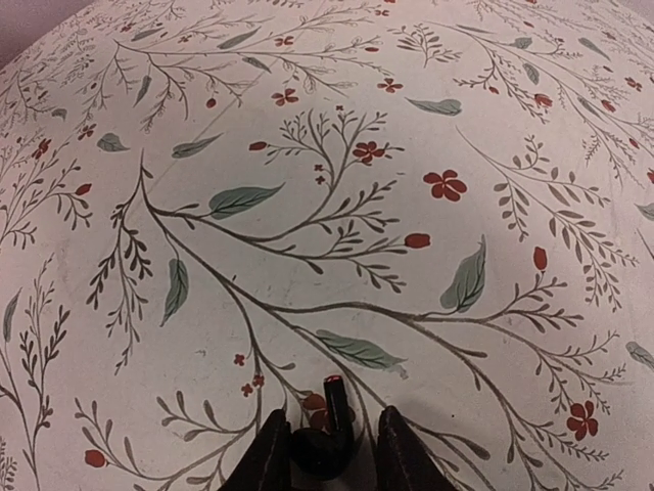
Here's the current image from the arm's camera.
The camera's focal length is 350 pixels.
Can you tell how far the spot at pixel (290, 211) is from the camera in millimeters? 134 mm.
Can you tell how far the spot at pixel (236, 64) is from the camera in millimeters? 189 mm.
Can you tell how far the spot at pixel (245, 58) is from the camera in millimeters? 192 mm.
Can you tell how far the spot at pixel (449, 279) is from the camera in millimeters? 116 mm.
